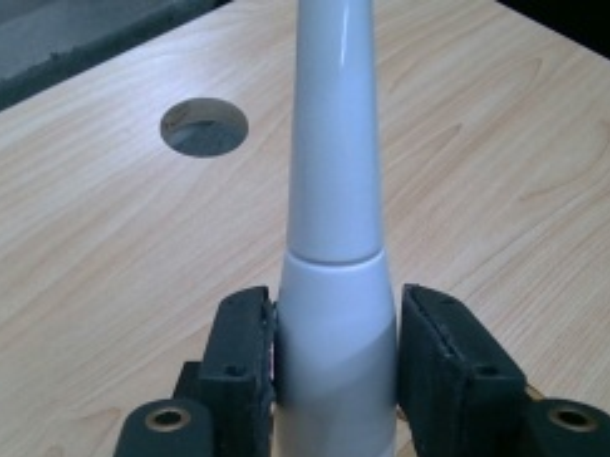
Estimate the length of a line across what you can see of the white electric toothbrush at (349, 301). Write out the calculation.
Actual size ≈ 1.9 cm
Endpoints: (279, 301), (392, 301)
Apparent size = 392 − 279 = 113 px
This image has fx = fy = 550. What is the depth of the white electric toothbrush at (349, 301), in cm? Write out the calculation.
Distance = focal length × actual size ÷ apparent size = 550 × 1.9 ÷ 113 = 9.2 cm
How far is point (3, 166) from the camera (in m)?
0.281
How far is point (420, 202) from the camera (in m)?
0.286
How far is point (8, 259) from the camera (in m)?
0.252
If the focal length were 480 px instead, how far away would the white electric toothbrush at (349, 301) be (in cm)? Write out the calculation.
Distance = focal length × actual size ÷ apparent size = 480 × 1.9 ÷ 113 = 8.1 cm
